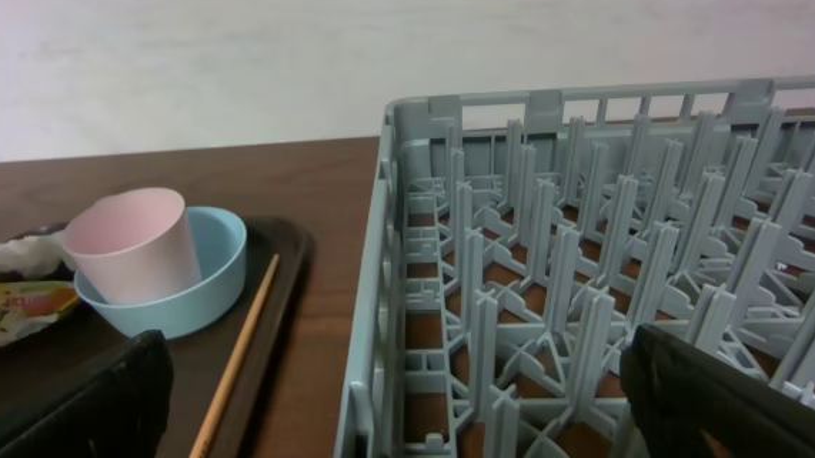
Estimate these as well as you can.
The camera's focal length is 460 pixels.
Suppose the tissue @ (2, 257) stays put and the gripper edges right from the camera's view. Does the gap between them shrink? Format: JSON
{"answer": "no"}
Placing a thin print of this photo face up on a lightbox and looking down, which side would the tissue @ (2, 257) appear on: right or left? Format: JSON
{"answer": "left"}
